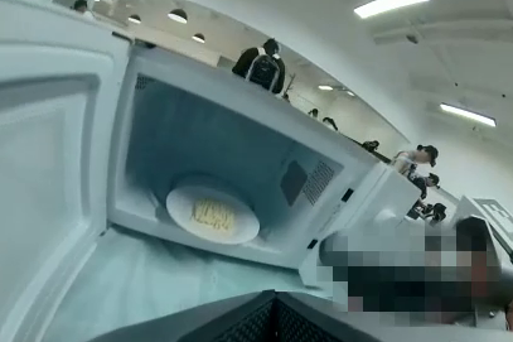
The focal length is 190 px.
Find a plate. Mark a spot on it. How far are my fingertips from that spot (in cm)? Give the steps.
Where the fingertips would meet: at (289, 286), depth ≈ 11.0 cm
Plate: at (203, 206), depth ≈ 29.2 cm
Ahead = object depth - fingertip depth = 29.2 - 11.0 = 18.2 cm
Right of the fingertips ≈ -12.5 cm
Down from the fingertips ≈ -4.2 cm
Total distance = √(ahead² + right² + down²) = √(18.2² + (-12.5)² + (-4.2)²) = 22.5 cm
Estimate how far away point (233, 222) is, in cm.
30.5
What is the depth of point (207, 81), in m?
0.168
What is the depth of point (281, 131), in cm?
21.0
